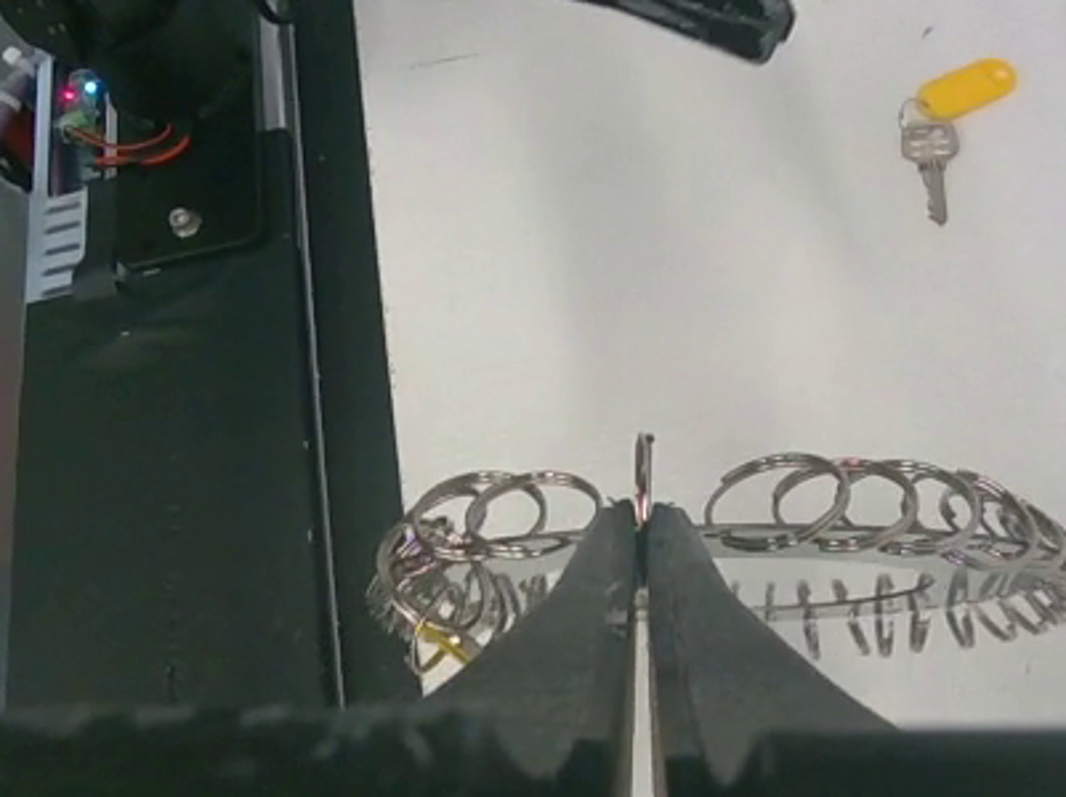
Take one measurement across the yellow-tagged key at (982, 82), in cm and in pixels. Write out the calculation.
True span ≈ 4.6 cm
Edges: (924, 107), (1015, 69)
Apparent span = √((1015 - 924)² + (107 - 69)²) = 99 px
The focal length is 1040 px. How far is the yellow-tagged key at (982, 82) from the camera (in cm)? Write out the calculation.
Distance from the camera = focal length · true span / apparent span = 1040 · 4.6 / 99 = 48.3 cm
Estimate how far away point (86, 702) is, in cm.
40.2
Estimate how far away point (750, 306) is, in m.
0.444
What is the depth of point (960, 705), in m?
0.379
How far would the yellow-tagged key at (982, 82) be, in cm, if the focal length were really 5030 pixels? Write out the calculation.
Distance from the camera = focal length · true span / apparent span = 5030 · 4.6 / 99 = 233.7 cm
